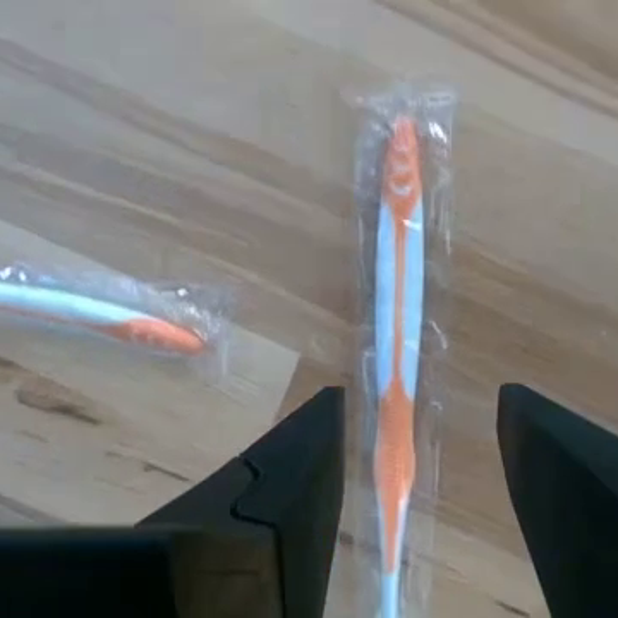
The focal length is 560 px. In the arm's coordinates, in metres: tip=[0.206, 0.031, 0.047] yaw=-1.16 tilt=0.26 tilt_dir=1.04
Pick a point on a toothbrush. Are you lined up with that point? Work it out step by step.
Toothbrush: pixel (399, 260)
Spot straight below the gripper: (445, 340)
Offset right in the picture: about -0.014 m
Offset up in the picture: about 0.025 m
Picture right, in the arm's axes = (cos(yaw), sin(yaw)) = (cos(-1.16), sin(-1.16)) = (0.399, -0.917)
Picture up, in the arm's axes = (-sin(yaw), cos(yaw)) = (0.917, 0.399)
Move = offset right * picture right + offset up * picture up = -0.014 * (0.399, -0.917) + 0.025 * (0.917, 0.399) = (0.017, 0.023) m
New position = tip + move = (0.206, 0.031) + (0.017, 0.023) = (0.223, 0.054) m
Distance to move = sqrt(0.017^2 + 0.023^2) = 0.029 m
Lined up (within 0.02 m)? 0.029 >= 0.02, so no
